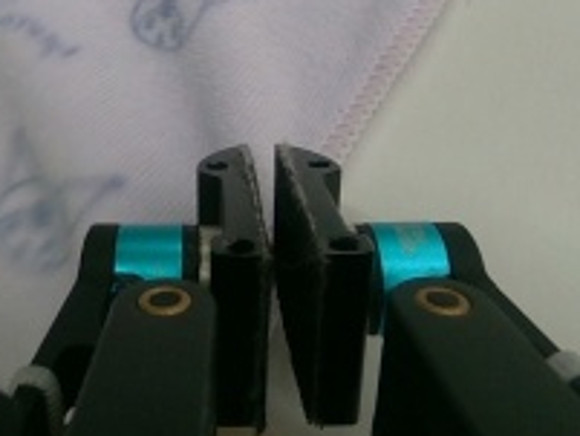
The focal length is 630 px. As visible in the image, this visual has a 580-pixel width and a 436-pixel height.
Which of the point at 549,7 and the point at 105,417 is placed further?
the point at 549,7

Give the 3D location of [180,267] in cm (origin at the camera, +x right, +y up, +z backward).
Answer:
(-1.4, -0.6, -8.0)

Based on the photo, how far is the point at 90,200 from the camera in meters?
0.102

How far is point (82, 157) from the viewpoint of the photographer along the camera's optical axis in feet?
0.343

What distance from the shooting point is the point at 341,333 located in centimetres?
8.0

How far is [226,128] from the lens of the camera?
0.357 ft

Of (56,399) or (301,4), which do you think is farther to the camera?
(301,4)

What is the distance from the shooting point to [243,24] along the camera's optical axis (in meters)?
0.119

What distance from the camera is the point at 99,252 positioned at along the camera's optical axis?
7.8cm

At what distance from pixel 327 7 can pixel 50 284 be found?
74 mm

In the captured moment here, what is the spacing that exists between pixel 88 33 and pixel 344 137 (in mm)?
56

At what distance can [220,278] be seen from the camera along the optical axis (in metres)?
0.078

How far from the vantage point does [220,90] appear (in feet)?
0.365

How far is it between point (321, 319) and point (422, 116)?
2.16 inches

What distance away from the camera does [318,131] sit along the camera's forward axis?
109mm

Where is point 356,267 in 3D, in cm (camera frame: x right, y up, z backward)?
(0.8, -0.6, -7.7)

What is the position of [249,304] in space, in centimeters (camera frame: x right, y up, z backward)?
(-0.5, -1.1, -7.9)

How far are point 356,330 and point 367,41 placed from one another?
6.1 cm

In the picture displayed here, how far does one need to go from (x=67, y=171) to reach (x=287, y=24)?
51 mm

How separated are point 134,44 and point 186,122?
0.023 m

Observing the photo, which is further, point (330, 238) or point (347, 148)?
point (347, 148)

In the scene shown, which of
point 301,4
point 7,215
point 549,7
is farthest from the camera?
point 549,7

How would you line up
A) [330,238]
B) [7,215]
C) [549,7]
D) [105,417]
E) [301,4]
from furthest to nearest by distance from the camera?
[549,7] > [301,4] > [7,215] > [330,238] > [105,417]
